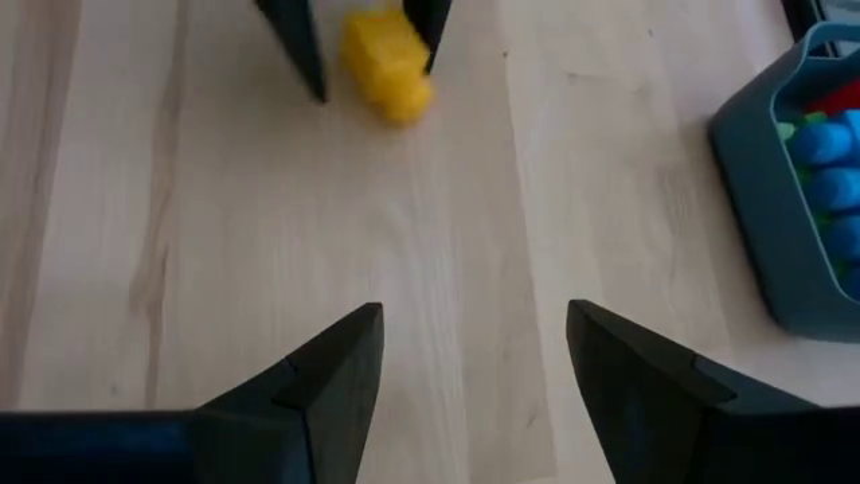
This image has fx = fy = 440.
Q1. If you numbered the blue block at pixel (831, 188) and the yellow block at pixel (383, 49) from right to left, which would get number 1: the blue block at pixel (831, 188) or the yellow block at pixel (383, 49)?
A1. the blue block

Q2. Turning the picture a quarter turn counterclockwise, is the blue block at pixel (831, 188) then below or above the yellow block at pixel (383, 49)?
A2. above

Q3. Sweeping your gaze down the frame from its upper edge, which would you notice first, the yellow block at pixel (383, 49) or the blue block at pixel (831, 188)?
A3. the yellow block

